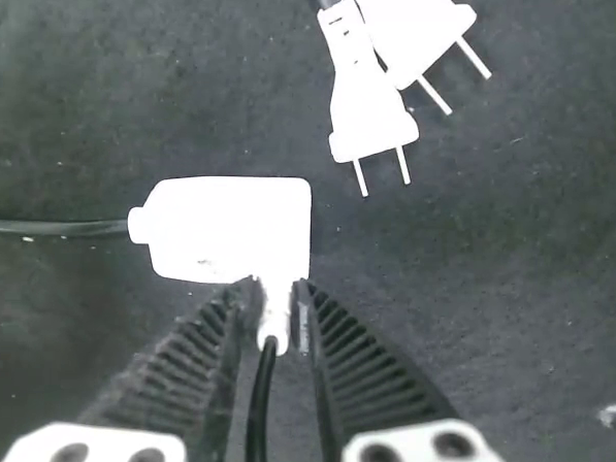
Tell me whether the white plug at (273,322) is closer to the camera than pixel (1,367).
yes
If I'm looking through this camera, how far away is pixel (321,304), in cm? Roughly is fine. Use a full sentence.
Looking through the camera, pixel (321,304) is about 13 centimeters away.
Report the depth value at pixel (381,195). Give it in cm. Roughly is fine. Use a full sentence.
The distance between the lens and pixel (381,195) is 15 centimeters.
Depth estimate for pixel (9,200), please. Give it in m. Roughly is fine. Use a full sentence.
The depth of pixel (9,200) is 0.15 meters.
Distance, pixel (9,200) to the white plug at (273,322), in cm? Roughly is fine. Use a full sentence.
The straight-line distance between pixel (9,200) and the white plug at (273,322) is 10 centimeters.
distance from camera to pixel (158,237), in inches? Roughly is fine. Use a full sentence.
The depth of pixel (158,237) is 6 inches.
